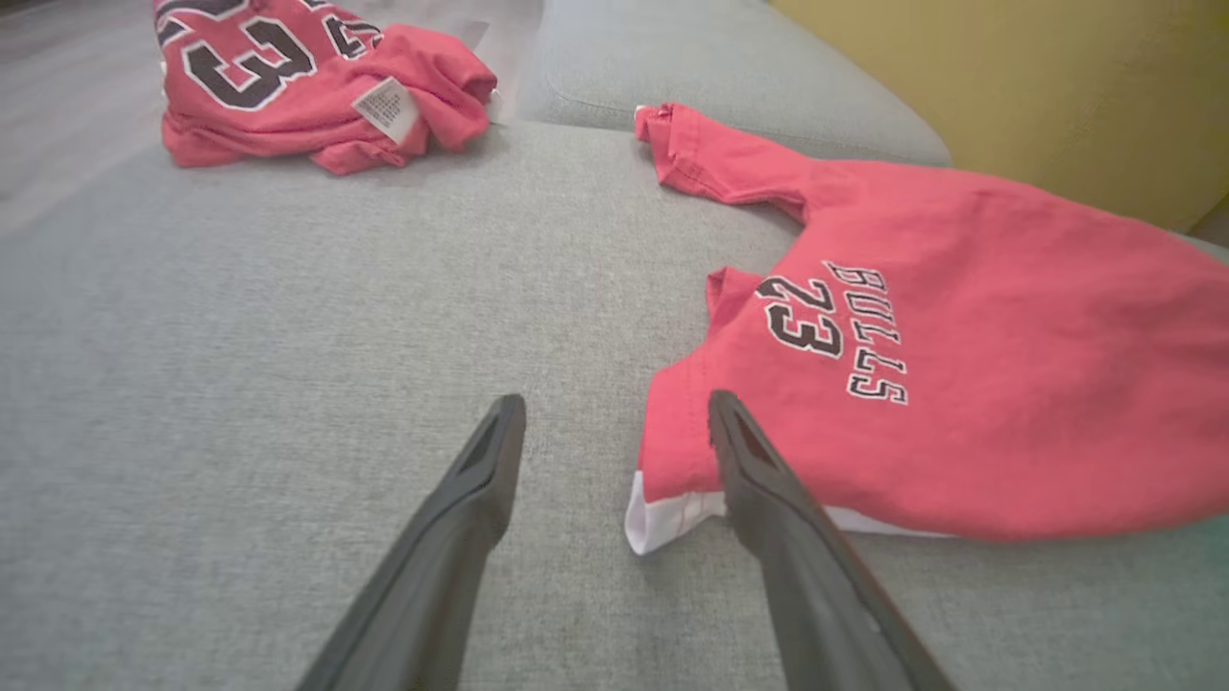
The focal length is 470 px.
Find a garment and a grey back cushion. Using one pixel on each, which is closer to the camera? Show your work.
Garment: at (275, 60), depth ≈ 27.3 cm
Grey back cushion: at (275, 320), depth ≈ 17.2 cm
Comparison: 17.2 < 27.3
Closer to the camera: grey back cushion
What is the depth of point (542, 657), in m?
0.117
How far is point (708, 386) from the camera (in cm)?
14.2
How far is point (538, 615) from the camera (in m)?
0.122
